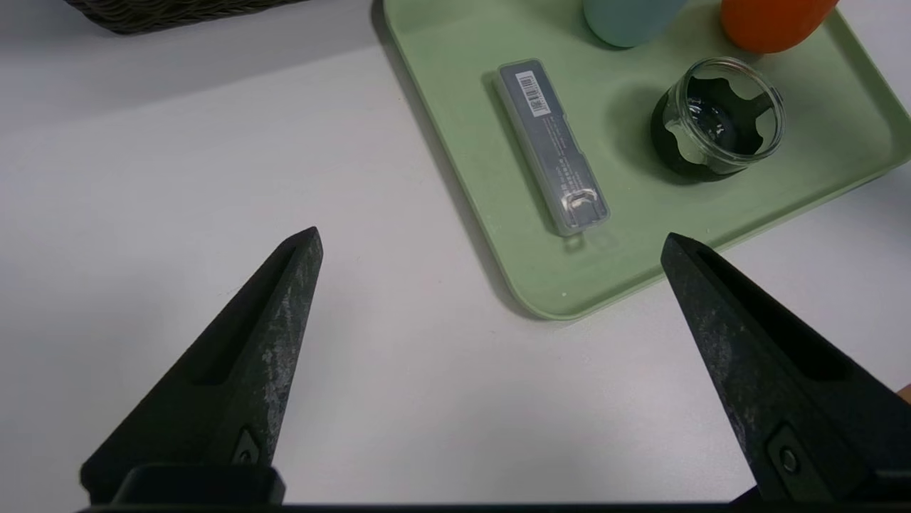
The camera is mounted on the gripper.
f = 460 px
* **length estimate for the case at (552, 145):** 12.4 cm
